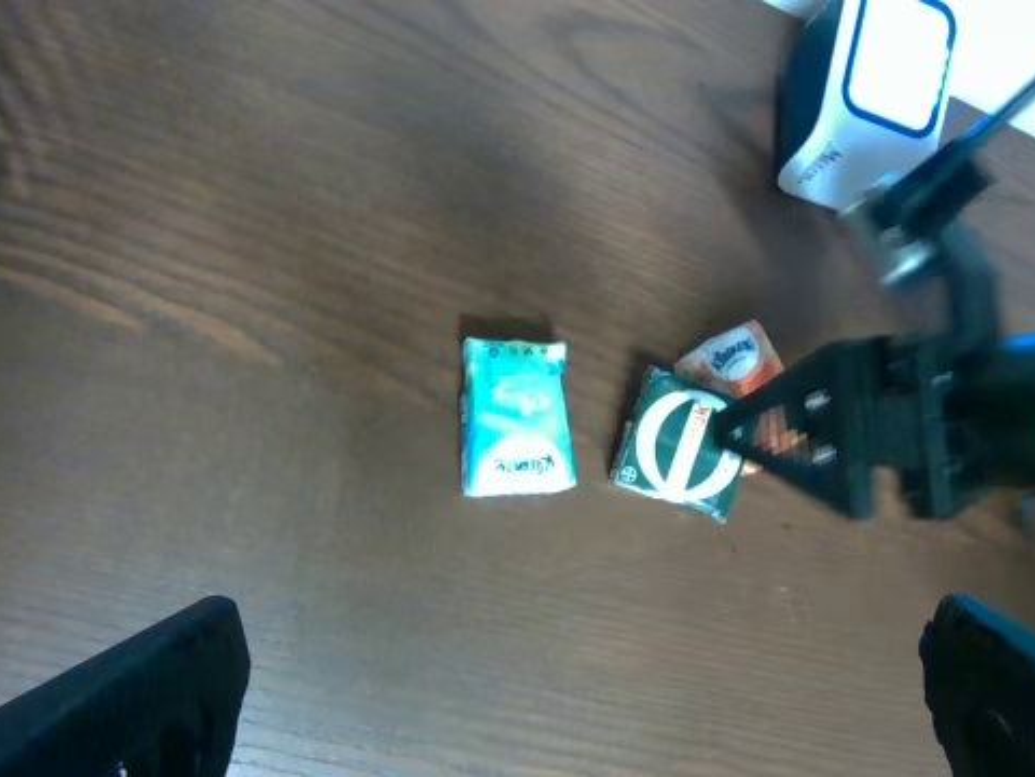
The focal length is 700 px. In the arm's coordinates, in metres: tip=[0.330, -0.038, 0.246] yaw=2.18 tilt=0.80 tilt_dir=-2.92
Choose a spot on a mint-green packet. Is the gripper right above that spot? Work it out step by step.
Mint-green packet: at (518, 441)
Going straight down, the gripper lands at: (374, 597)
Gap right in the image ≈ 0.057 m
Gap up in the image ≈ 0.073 m
Image right, in the arm's axes = (cos(yaw), sin(yaw)) = (cos(2.18), sin(2.18)) = (-0.572, 0.820)
Image up, in the arm's axes = (-sin(yaw), cos(yaw)) = (-0.820, -0.572)
Move = gap right * image right + gap up * image up = 0.057 * (-0.572, 0.820) + 0.073 * (-0.820, -0.572) = (-0.092, 0.005) m
New position = tip + move = (0.330, -0.038) + (-0.092, 0.005) = (0.238, -0.033) m
Length of the move = sqrt((-0.092)^2 + 0.005^2) = 0.092 m
Lined up (within 0.02 m)? 0.092 >= 0.02, so no
